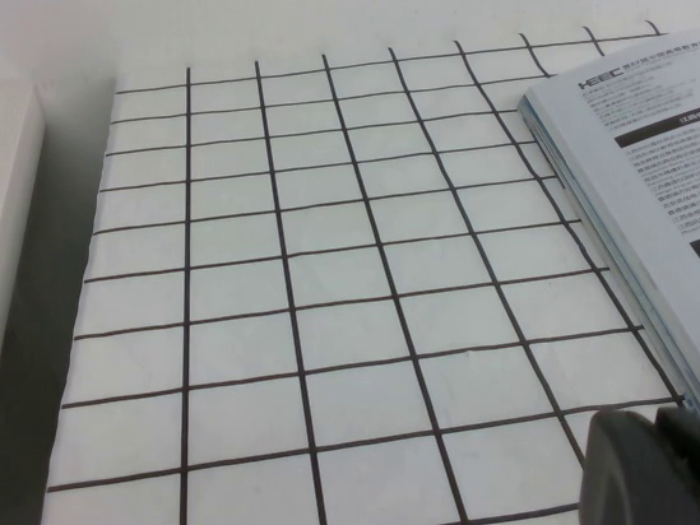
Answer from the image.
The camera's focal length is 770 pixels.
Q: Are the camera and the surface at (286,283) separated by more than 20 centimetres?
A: yep
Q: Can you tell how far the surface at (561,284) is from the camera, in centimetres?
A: Roughly 36.6 centimetres from the viewpoint.
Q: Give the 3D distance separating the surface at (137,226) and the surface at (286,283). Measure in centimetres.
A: Estimated: 9.8 centimetres.
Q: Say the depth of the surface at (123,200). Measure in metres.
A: It's roughly 0.434 metres from the lens.
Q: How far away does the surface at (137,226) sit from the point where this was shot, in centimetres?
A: It's about 41.6 centimetres away.
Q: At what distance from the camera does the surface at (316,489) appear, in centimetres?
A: 28.4 centimetres.
